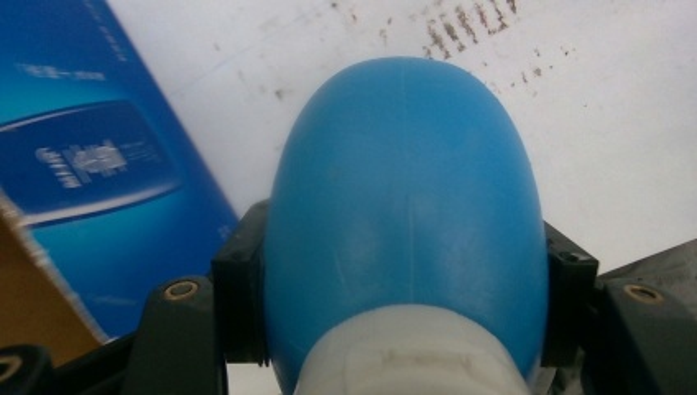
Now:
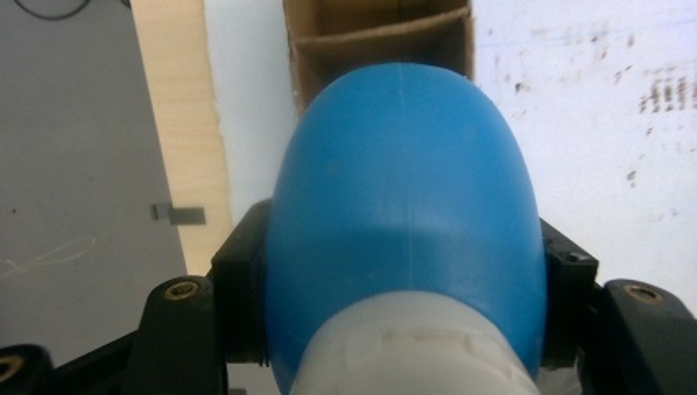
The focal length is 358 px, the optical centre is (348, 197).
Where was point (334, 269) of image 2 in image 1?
moved
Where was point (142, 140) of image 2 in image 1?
hidden
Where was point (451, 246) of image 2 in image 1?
moved
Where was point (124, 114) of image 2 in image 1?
hidden
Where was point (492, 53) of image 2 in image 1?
[231, 69]
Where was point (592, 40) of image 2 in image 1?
[332, 6]
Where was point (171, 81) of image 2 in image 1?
out of view
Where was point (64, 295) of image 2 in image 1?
out of view
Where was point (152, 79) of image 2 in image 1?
out of view
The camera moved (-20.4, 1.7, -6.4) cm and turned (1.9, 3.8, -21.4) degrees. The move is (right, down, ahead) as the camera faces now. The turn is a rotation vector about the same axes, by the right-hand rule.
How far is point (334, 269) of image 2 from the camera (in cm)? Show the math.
Match in image 1: it moved, so can't triangulate
Depth ≈ 6.8 cm
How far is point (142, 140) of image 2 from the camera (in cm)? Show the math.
Match in image 1: hidden, so can't triangulate
Depth ≈ 107.3 cm
